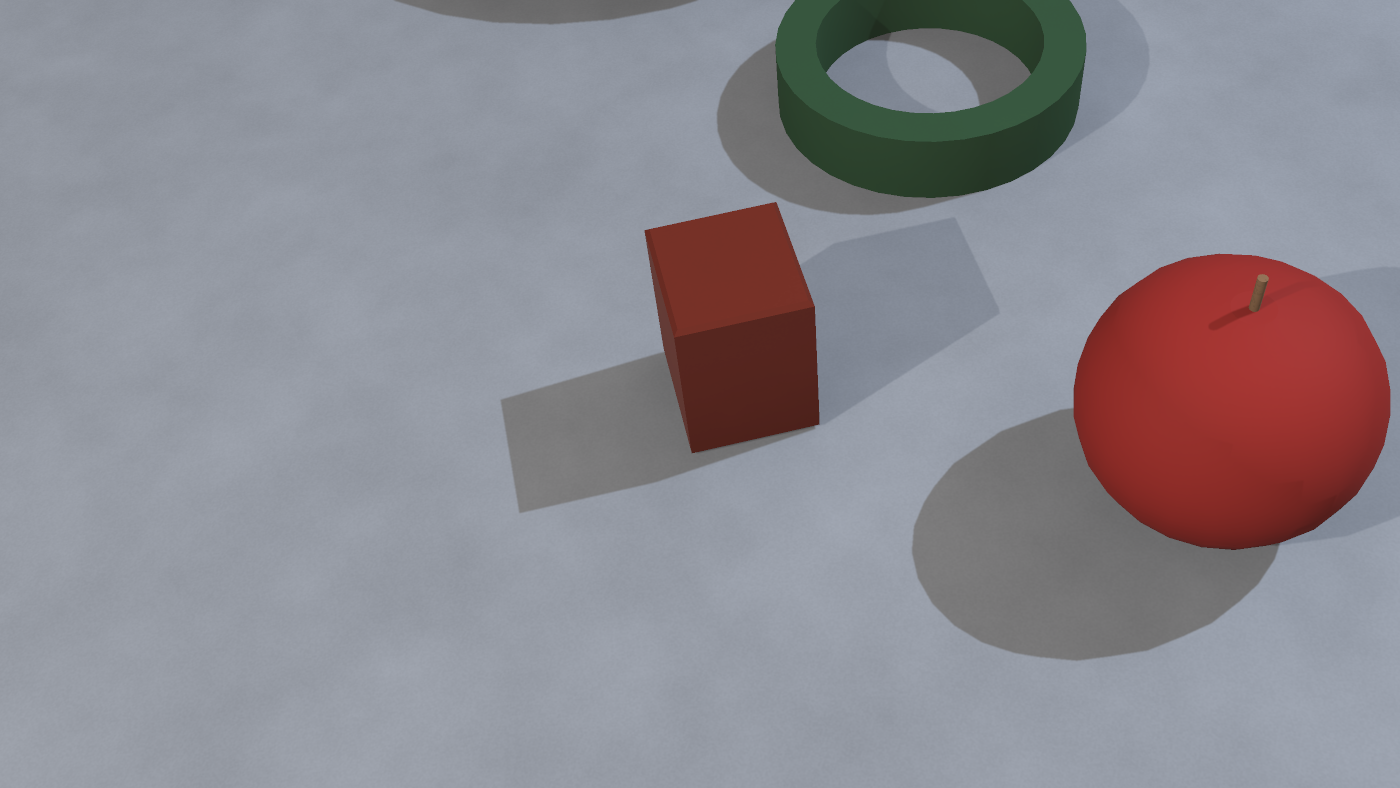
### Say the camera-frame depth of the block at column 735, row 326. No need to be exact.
Roughly 38 cm.

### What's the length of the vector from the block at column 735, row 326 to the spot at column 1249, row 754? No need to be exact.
Roughly 16 cm.

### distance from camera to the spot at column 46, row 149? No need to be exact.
Roughly 54 cm.

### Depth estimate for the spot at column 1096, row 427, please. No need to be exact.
Roughly 37 cm.

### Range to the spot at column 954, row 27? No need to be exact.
Roughly 53 cm.

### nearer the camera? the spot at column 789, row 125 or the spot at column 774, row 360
The spot at column 774, row 360.

